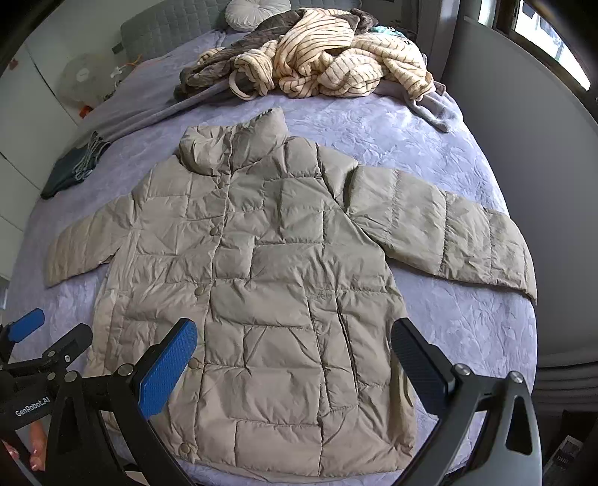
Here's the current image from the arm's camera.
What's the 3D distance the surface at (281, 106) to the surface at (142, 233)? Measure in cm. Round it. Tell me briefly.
They're about 46 cm apart.
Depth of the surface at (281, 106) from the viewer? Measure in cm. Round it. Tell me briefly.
Approximately 53 cm.
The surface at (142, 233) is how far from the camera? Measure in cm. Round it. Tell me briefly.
Approximately 39 cm.
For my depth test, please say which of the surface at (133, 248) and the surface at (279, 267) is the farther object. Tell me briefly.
The surface at (133, 248) is further away.
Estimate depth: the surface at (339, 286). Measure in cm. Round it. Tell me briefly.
I'd estimate 30 cm.
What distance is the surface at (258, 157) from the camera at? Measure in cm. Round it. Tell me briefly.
40 cm.
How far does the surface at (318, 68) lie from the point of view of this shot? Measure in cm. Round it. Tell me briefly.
The surface at (318, 68) sits about 47 cm away.
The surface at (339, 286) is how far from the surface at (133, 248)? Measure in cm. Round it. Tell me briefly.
That's roughly 38 cm.
